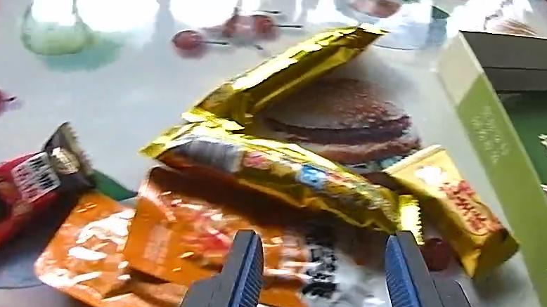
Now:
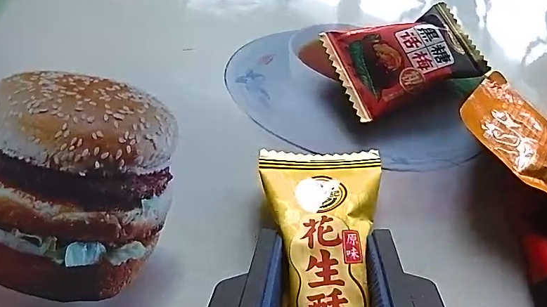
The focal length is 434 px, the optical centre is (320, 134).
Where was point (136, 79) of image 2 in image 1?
out of view
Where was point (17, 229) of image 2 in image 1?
out of view
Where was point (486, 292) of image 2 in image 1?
out of view
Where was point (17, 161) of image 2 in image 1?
out of view
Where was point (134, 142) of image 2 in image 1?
out of view
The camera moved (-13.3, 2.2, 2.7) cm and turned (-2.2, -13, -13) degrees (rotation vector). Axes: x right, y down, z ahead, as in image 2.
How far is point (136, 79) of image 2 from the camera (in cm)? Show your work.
Same point in image 1: out of view, so can't triangulate
Depth by eye ≈ 15.2 cm
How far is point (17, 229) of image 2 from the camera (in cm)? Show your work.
Same point in image 1: out of view, so can't triangulate
Depth by eye ≈ 11.6 cm
